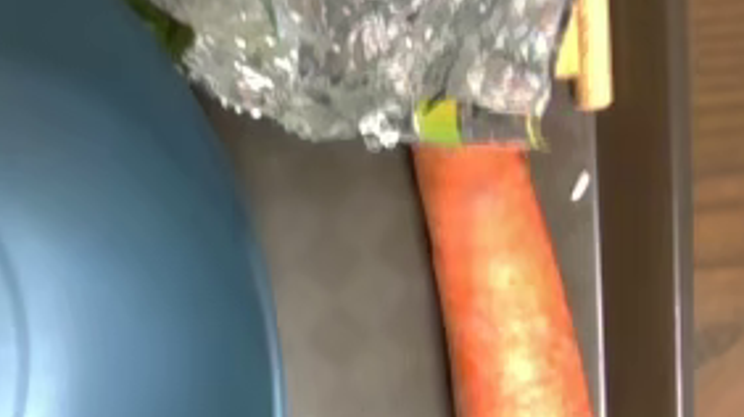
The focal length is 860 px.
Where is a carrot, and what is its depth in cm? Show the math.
Position in the image: (521, 384)
Edge pixels: (451, 374), (578, 351)
Size in the image = sqrt((578 - 451)^2 + (374 - 351)^2) = 129 px
Physical size ≈ 2.6 cm
Depth = focal length * physical size / size in the image = 860 * 2.6 / 129 = 17.3 cm
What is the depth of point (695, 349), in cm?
21.7
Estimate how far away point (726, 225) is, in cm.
21.3
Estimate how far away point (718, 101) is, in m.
0.207
